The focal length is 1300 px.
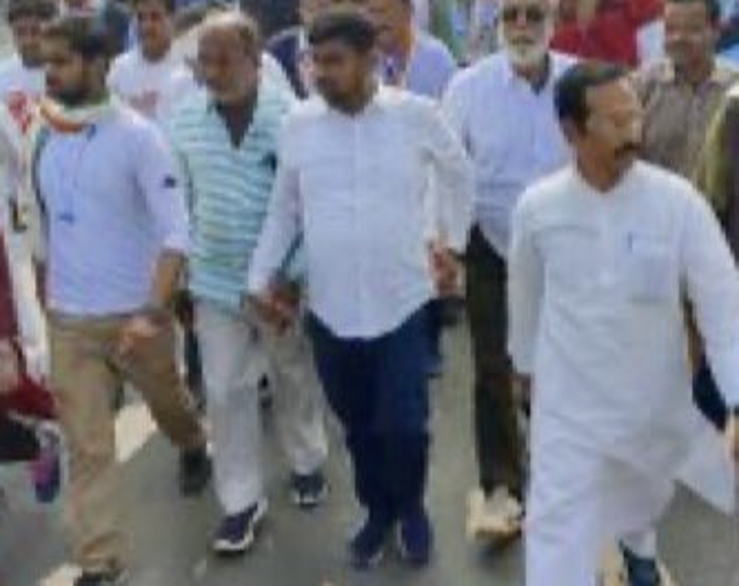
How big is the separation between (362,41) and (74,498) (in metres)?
1.71

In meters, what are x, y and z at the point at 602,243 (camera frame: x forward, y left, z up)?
(3.18, -0.57, 0.12)

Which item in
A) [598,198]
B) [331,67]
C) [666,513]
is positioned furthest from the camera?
[666,513]

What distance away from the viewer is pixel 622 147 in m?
3.10

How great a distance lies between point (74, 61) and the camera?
3929 millimetres

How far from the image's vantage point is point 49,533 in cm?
471

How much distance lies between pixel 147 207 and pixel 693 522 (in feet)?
7.04

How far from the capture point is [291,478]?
4978 millimetres

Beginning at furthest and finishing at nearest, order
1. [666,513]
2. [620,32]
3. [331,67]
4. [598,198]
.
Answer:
[620,32]
[666,513]
[331,67]
[598,198]

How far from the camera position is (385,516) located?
4.35m

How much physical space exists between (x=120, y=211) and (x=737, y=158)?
1.87 meters

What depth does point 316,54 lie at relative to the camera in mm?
3848

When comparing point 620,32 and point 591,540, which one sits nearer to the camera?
point 591,540

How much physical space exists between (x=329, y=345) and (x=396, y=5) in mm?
1931

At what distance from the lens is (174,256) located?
4.02 metres

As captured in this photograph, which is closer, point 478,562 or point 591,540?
point 591,540

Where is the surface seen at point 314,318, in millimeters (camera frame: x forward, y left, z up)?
(4151, 177, -79)

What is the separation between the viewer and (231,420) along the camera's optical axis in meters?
4.47

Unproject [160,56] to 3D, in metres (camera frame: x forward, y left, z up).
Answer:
(5.34, 0.87, 0.98)

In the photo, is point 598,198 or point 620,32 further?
point 620,32

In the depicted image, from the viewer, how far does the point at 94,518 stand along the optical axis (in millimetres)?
4190

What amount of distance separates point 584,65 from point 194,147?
1.65m

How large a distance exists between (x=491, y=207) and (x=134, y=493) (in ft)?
5.81
